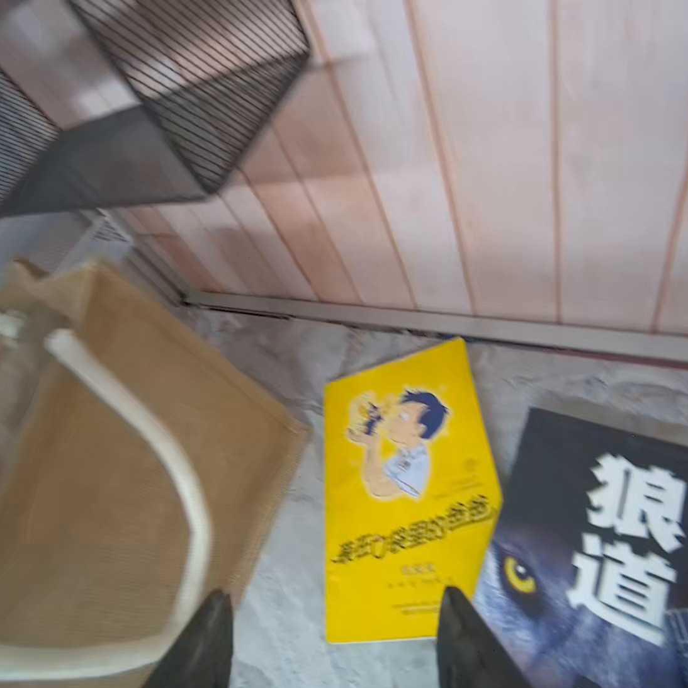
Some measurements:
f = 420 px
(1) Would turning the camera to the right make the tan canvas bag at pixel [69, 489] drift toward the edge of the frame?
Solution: yes
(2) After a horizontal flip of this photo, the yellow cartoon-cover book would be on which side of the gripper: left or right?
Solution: left
